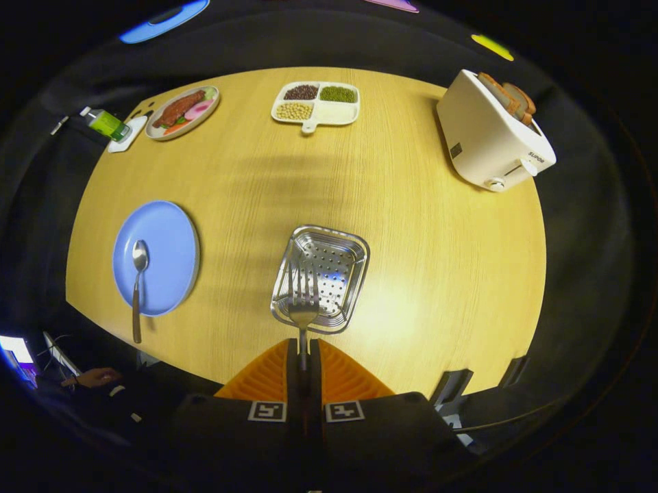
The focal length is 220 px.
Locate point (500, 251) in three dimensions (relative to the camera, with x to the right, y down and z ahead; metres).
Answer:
(0.280, 0.005, 0.288)

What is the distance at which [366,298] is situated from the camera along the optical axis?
284 mm

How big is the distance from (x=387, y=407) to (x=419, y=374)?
0.273 meters

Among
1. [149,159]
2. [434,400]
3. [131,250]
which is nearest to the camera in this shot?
[434,400]

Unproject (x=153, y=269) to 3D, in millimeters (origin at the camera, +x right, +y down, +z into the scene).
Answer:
(-293, 41, 293)

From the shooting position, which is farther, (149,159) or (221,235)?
(149,159)

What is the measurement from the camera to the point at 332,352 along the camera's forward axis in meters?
0.115

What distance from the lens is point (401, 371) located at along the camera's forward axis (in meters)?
0.262

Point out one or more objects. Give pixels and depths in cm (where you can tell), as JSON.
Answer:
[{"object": "perforated steel cutlery holder", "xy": [335, 263]}, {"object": "green bottle", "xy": [106, 124]}, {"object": "metal fork", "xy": [303, 305]}, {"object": "white toaster", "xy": [492, 133]}, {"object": "round blue plate", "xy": [164, 233], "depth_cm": 30.3}, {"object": "metal spoon", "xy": [138, 281], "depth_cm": 28.1}]

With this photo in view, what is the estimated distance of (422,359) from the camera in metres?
0.264

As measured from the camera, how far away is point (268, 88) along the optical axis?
0.375 metres

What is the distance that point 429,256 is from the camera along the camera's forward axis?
0.958ft

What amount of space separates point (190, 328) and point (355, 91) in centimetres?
57.7

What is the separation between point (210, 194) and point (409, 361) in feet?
1.381

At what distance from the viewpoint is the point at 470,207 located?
304 mm

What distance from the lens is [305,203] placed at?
0.313 m

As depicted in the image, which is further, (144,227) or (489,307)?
(144,227)

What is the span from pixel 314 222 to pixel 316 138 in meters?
0.171
